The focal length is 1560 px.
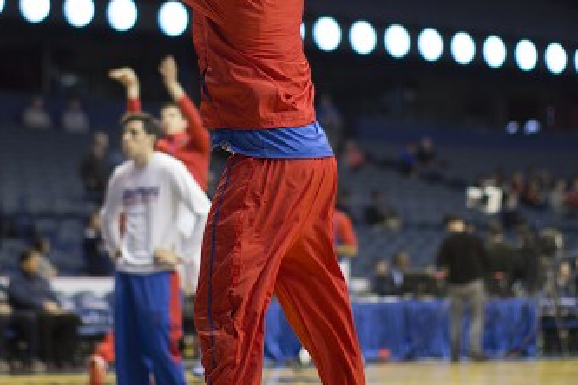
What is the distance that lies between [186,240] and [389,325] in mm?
10921

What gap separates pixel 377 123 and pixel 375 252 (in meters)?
9.73

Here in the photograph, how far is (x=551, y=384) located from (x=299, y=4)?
33.3 ft

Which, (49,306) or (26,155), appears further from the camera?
(26,155)

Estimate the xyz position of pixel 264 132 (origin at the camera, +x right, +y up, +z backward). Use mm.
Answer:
(-82, 203, -5265)

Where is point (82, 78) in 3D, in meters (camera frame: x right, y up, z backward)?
(-4.13, 2.27, -30.99)

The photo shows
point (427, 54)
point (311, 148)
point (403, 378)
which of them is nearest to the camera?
point (311, 148)

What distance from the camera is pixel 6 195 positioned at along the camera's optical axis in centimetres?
2289

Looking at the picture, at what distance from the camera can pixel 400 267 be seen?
2203 cm

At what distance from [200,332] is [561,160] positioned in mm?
29076

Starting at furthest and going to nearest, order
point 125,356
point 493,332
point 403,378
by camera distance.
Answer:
point 493,332
point 403,378
point 125,356

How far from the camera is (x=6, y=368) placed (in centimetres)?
1720

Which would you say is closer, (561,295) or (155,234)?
(155,234)

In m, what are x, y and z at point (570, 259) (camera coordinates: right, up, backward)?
(4.62, -1.09, -25.76)

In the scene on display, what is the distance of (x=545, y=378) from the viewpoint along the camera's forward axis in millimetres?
15859

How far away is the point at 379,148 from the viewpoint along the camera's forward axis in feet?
103

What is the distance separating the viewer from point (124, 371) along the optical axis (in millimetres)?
8852

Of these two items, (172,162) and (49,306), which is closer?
(172,162)

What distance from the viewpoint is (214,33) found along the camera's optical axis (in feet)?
17.5

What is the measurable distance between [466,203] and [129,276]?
20.0m

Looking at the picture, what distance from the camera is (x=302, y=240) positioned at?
17.4 feet

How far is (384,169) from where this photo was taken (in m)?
30.2

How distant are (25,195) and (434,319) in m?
6.52
